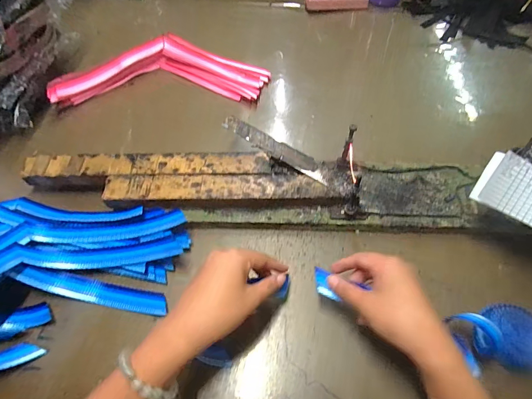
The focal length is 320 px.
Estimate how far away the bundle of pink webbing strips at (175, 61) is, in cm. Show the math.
Opposite edges: (47, 84), (270, 80)
Real size ~ 39.5 cm
Apparent size = sqrt((270 - 47)**2 + (84 - 80)**2) = 223 px
Distance = focal length * real size / apparent size = 320 * 39.5 / 223 = 56.7 cm
